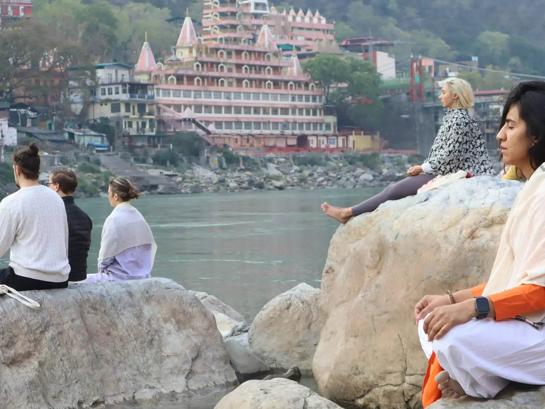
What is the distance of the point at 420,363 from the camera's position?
428 cm

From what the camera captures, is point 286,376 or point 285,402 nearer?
point 285,402

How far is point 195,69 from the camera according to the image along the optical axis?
63.1 meters

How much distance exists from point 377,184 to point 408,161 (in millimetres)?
8392

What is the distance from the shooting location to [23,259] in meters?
4.31

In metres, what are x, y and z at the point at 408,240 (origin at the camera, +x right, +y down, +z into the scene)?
(0.55, 0.15, 4.25)

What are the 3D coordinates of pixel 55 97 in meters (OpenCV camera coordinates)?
(-11.72, -5.77, 56.69)

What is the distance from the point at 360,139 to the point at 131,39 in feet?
68.2

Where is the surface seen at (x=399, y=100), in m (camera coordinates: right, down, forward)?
(8.80, -7.23, 72.94)

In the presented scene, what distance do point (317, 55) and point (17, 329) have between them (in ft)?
223

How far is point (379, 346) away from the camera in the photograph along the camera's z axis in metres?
4.36

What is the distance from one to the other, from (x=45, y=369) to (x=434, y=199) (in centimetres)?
175

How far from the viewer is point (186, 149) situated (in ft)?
178

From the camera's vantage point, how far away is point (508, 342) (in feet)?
7.42

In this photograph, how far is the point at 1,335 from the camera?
4242mm

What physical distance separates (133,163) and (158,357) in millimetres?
45206

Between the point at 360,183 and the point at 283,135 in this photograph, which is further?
the point at 283,135

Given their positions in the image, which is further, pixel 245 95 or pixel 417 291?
pixel 245 95

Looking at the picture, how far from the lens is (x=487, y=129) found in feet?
220

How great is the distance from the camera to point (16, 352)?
14.0 ft

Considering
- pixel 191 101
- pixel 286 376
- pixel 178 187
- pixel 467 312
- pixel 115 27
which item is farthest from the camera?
pixel 115 27

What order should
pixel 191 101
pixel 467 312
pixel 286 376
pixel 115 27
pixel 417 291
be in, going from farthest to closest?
pixel 115 27 → pixel 191 101 → pixel 286 376 → pixel 417 291 → pixel 467 312

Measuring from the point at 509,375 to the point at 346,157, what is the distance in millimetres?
58911
